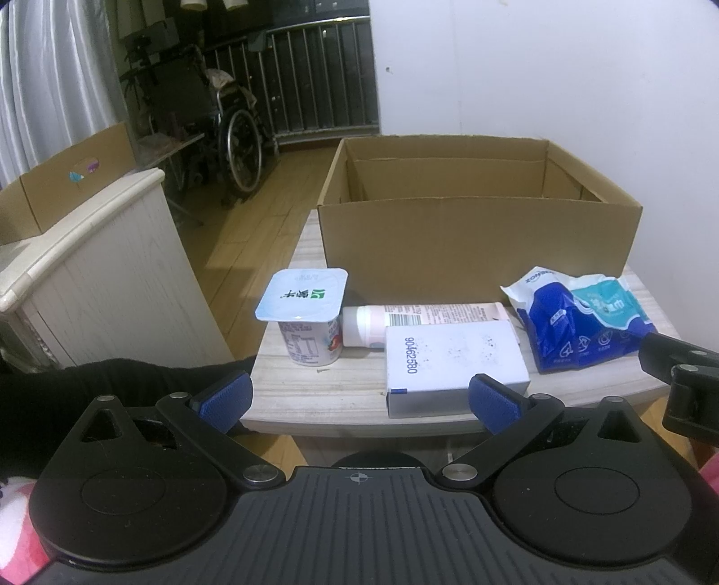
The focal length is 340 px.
From this vantage point, how far off is the surface at (507, 33)? Answer: 586 millimeters
Please report the distance between the lens and the surface at (464, 222). Answer: 239 millimeters
Checking: how far is the surface at (416, 335) from my camera right now? Answer: 228 millimeters
what is distance of the surface at (448, 265) to the camera Answer: 264 millimeters
Checking: how far is the surface at (243, 42) from my camera right now? Answer: 1609 millimeters
Along the viewing direction, how far away is the surface at (308, 360)? Answer: 256 millimeters
Find the real distance, not the image one, between the surface at (464, 222) and the surface at (448, 265). Answer: 40 millimeters
